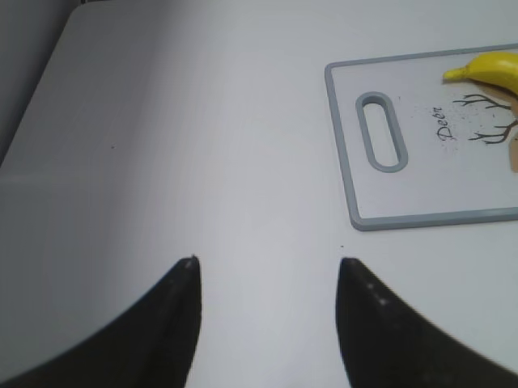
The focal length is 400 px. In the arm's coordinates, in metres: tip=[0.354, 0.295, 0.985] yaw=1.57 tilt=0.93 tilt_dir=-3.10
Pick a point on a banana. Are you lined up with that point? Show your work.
Banana: at (495, 68)
Going straight down, the gripper lands at: (281, 382)
Offset right in the picture ≈ 0.234 m
Offset up in the picture ≈ 0.299 m
Picture right, in the arm's axes = (cos(yaw), sin(yaw)) = (cos(1.57), sin(1.57)) = (0.001, 1.000)
Picture up, in the arm's axes = (-sin(yaw), cos(yaw)) = (-1.000, 0.001)
Move = offset right × picture right + offset up × picture up = 0.234 × (0.001, 1.000) + 0.299 × (-1.000, 0.001) = (-0.299, 0.234) m
Goal = tip + move = (0.354, 0.295) + (-0.299, 0.234) = (0.055, 0.529) m
Distance to move = √((-0.299)² + 0.234²) = 0.380 m
Lined up (within 0.02 m)? 0.380 ≥ 0.02, so no
